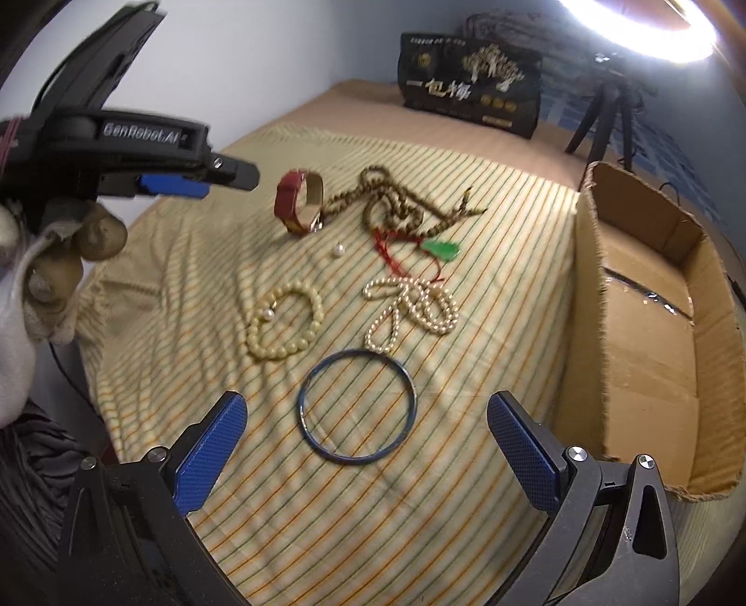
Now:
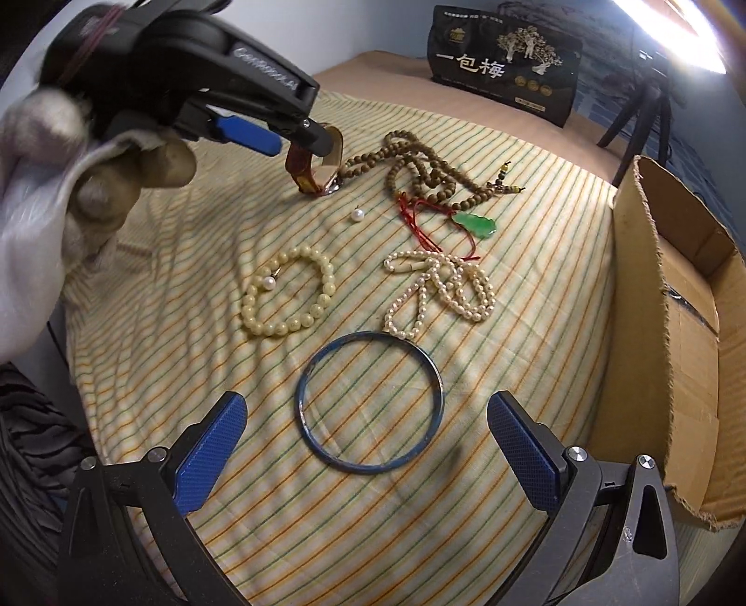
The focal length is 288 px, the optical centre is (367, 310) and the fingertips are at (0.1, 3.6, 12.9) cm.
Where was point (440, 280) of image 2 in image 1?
[410, 302]
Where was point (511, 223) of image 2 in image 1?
[474, 243]
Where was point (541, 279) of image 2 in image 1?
[501, 292]
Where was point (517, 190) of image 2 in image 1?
[480, 212]
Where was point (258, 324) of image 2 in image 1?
[262, 349]
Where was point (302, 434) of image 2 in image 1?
[304, 436]
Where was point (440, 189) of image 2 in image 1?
[409, 221]
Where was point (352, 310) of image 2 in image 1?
[339, 333]
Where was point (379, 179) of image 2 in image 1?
[357, 215]
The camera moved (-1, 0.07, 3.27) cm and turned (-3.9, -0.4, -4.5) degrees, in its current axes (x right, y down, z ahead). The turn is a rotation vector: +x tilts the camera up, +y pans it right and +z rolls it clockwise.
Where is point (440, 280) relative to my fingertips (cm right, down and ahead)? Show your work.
Same point in image 1: (410, 302)
Lens distortion: small
Without the rotation = (410, 302) rotated by (3.9, 0.4, 4.5) degrees = (413, 286)
Disparity in x = 413 - 440 = -27 px
Pixels from centre = 413 - 367 = 46 px
Depth = (focal length * move right - pixels from centre * move ahead) / disparity = (288 * (-1) - 46 * 3.27) / (-27) = (-288 - 150.42) / (-27) = -438.42 / (-27) = 16.2 cm
Right of the camera = (x - centre x) * depth / focal length = (440 - 367) * 16.2 / 288 = 4.1 cm
Down from the camera = (y - centre y) * depth / focal length = (280 - 310) * 16.2 / 288 = -1.7 cm
Offset = (right, down, depth) - fingertips = (4.1, -1.7, 16.2) - (0.1, 3.6, 12.9) = (4.0, -5.3, 3.3) cm
If I closed now, would that point be between the fingertips? no
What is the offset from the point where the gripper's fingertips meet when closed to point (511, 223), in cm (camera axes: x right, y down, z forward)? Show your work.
Same point in image 1: (474, 243)
Lens distortion: too large to triangulate
Depth by eye ≈ 17.7 cm
Right of the camera ≈ 10.1 cm
Down from the camera ≈ -6.1 cm
Offset = (right, down, depth) - fingertips = (10.1, -6.1, 17.7) - (0.1, 3.6, 12.9) = (10.0, -9.7, 4.8) cm
If I closed now, would that point be between the fingertips? no
